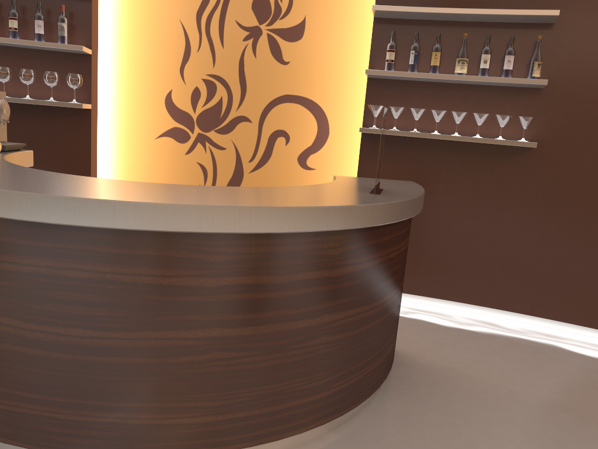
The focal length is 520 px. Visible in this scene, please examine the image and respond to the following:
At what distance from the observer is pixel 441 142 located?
401 centimetres

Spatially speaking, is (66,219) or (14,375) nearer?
(66,219)

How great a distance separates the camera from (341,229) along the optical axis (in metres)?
2.08

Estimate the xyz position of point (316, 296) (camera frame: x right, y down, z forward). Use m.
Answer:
(0.07, 0.30, 2.14)

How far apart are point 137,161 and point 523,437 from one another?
402cm

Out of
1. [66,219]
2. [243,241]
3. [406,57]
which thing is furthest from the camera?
[406,57]

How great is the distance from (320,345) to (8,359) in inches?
47.7

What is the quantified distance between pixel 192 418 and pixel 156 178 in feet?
11.3

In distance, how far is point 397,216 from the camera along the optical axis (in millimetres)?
2354

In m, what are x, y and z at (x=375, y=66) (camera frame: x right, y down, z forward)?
(0.59, -1.22, 4.03)

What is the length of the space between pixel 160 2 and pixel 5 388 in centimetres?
385

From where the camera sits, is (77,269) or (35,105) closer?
(77,269)

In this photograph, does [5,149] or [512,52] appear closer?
[5,149]

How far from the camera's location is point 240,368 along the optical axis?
2.03m

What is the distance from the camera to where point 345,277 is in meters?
2.23

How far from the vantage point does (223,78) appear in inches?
191

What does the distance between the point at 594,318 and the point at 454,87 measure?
6.55 ft

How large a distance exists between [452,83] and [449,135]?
1.52 feet

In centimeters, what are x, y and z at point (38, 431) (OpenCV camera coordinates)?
(-100, 79, 198)

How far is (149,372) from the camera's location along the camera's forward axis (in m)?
1.93

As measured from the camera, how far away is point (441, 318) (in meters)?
4.07

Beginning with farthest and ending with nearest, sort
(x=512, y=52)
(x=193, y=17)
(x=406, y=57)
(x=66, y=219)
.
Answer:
(x=193, y=17), (x=406, y=57), (x=512, y=52), (x=66, y=219)

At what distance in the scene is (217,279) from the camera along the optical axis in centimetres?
192
